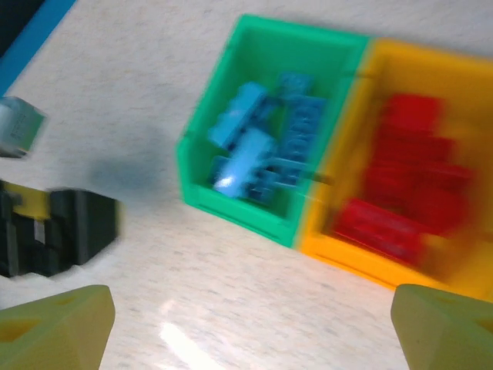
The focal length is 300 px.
### I want to know how far the blue legos at 258,150 is from the camera. Answer in centimeters. Format: JSON
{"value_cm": 26.8}

### Report fingertip-to-red legos at 409,177 range. Answer in centimeters. Format: JSON
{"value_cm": 21.5}

### How far does the TCP still need to travel forward to reach the level of the orange bin at 362,257? Answer in centimeters. Format: JSON
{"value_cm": 11.9}

### How far laterally do the gripper fingers have to travel to be aligned with the orange bin at 362,257? Answer in centimeters. Format: JSON Use signs: + is left.
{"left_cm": -8.8}

### tool tip to the green bin at 232,206, distance please
Answer in centimeters. Format: JSON
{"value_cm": 18.7}

### Lateral shift needed to align the end effector with the blue legos at 258,150? Answer in centimeters. Format: JSON Positive means left.
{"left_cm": -0.7}

